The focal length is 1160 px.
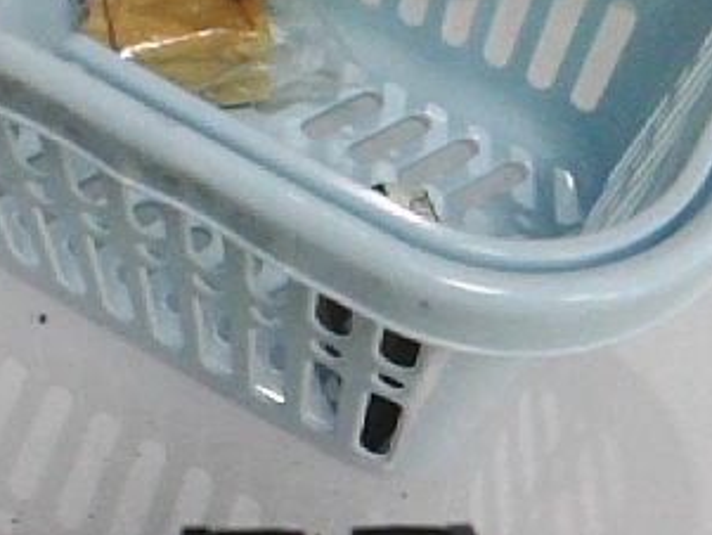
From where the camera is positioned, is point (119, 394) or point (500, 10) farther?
point (500, 10)

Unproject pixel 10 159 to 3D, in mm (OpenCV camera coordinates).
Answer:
(-97, -30, 325)

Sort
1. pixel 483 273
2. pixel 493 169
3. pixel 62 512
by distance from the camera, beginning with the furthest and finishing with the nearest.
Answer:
pixel 493 169 → pixel 62 512 → pixel 483 273

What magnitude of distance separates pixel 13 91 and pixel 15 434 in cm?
18.3

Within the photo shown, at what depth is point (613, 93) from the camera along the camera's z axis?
1.457 ft

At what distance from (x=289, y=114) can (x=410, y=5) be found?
0.218ft

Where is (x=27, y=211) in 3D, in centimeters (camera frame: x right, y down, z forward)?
(-10.0, -1.7, 35.1)

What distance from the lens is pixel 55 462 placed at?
1.281 feet

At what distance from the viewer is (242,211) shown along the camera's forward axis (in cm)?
23.4

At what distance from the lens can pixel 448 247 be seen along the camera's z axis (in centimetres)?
22.8

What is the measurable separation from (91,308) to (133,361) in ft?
0.082

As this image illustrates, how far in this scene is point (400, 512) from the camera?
0.396 m

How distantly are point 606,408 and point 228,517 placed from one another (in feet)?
0.471

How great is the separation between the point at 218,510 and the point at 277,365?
68 millimetres

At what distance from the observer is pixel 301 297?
0.299m

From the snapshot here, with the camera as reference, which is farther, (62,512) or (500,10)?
(500,10)

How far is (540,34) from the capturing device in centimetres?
47.6

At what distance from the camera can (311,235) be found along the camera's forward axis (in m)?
0.229

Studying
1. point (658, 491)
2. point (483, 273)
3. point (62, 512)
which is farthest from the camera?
point (658, 491)

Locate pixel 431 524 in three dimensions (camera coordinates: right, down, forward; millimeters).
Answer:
(26, 90, 405)

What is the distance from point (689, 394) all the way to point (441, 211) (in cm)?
11.5

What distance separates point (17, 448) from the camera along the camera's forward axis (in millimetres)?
391

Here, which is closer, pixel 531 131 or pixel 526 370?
pixel 526 370
